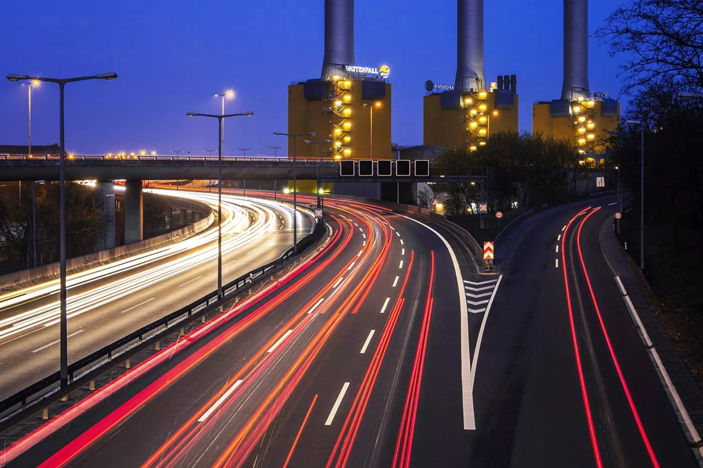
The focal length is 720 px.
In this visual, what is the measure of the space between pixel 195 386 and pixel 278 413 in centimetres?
356

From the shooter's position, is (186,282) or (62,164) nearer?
(62,164)

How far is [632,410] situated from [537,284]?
68.6 feet

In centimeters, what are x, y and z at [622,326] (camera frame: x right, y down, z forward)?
(1060, 363, 2812)

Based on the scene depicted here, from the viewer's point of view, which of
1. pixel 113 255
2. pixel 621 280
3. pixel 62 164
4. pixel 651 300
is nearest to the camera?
pixel 62 164

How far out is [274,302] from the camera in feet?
111

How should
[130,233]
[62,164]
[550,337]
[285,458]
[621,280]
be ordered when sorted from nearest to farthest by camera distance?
[285,458]
[62,164]
[550,337]
[621,280]
[130,233]

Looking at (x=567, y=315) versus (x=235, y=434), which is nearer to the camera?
(x=235, y=434)

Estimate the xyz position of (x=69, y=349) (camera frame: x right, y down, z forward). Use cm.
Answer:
(-1016, 418, 2578)

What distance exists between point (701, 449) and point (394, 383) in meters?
8.07

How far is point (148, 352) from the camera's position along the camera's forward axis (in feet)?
78.1

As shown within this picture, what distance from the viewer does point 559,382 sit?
20601mm

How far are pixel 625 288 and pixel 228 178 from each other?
1875 inches

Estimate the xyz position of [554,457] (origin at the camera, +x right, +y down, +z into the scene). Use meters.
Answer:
(4.17, 4.59, 14.74)

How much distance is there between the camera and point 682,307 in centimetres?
2906

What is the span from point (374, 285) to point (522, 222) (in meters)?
36.4

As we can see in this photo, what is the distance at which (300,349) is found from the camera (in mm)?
24518

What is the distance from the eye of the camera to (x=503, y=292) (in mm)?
36471

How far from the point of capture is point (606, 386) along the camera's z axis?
66.2 feet

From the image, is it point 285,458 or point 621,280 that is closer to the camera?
point 285,458

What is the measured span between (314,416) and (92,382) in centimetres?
657

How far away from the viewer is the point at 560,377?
21.1 m

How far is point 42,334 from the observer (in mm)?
28562
